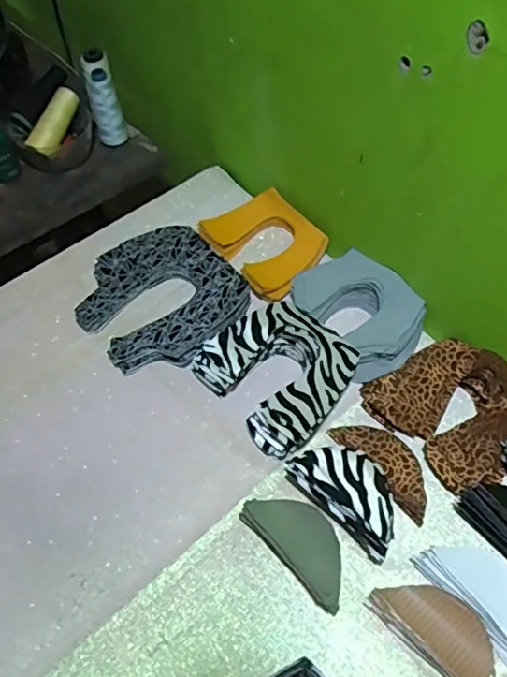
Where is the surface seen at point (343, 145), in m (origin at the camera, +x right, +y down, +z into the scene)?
(0.099, -0.212, 0.624)

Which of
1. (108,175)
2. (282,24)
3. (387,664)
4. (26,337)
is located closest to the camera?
(387,664)

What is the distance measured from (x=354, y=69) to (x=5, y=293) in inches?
19.65

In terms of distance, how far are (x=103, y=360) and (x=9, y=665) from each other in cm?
32.1

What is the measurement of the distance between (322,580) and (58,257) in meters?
0.531

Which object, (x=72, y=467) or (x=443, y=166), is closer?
(x=443, y=166)

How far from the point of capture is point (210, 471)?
603 millimetres

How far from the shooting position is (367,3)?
1.623 feet

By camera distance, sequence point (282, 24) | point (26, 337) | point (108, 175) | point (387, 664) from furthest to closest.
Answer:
point (108, 175) → point (26, 337) → point (282, 24) → point (387, 664)

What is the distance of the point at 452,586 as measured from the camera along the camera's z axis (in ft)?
1.709

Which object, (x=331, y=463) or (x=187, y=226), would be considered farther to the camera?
(x=187, y=226)

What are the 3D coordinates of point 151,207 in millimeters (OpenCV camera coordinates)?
(-145, -185, 799)

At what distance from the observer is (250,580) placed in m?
0.538

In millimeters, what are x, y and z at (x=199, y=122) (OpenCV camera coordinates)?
(-80, -319, 839)

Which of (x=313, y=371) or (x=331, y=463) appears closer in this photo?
(x=331, y=463)

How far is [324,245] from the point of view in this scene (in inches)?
29.09

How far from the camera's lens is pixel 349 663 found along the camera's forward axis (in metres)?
0.497

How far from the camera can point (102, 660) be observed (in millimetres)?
500

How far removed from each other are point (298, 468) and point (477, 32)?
399mm

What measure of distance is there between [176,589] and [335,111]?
51.4 centimetres

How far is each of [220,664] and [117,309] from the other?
0.420m

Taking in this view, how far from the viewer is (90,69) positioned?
2.608ft

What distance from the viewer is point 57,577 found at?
1.769 feet
